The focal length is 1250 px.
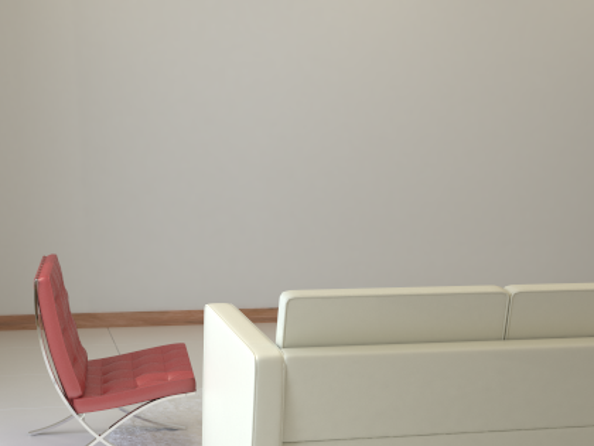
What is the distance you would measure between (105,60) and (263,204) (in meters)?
1.42

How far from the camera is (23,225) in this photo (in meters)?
8.06

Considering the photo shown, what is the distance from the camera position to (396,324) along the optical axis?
4232 mm

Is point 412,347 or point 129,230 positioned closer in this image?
point 412,347

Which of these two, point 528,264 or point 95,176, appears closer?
point 95,176

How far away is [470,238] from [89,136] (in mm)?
2719

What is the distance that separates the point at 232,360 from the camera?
4.41 metres

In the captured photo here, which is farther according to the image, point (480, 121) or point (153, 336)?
point (480, 121)

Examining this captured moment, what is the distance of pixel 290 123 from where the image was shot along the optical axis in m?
8.40

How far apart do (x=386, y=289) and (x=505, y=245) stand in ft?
15.7

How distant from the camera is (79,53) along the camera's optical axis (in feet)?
26.3

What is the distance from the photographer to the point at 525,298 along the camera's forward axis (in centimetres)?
431

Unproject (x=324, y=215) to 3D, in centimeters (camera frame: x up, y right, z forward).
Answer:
(5, 19, 853)

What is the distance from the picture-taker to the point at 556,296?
433 centimetres

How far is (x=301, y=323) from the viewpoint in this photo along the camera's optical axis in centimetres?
415

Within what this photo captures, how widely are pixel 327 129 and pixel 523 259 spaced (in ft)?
5.58

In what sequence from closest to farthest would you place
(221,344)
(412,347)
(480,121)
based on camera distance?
1. (412,347)
2. (221,344)
3. (480,121)

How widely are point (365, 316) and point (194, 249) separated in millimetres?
4243

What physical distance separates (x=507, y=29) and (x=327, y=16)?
131cm

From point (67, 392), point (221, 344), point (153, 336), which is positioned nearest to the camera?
point (221, 344)

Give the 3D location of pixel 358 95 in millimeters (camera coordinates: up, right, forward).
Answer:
(864, 419, 8485)

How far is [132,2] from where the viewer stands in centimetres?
805

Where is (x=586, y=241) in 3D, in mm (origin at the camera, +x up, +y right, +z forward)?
(-124, 2057, 9001)
